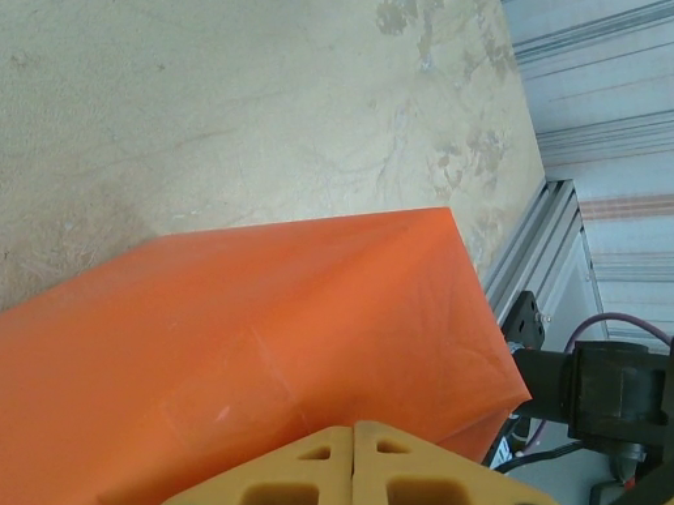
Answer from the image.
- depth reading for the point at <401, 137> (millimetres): 376
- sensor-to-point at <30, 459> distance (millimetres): 79
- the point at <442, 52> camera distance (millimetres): 422
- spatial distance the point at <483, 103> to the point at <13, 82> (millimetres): 393
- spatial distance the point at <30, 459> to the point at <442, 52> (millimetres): 419
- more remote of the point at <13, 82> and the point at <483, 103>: point at <483, 103>
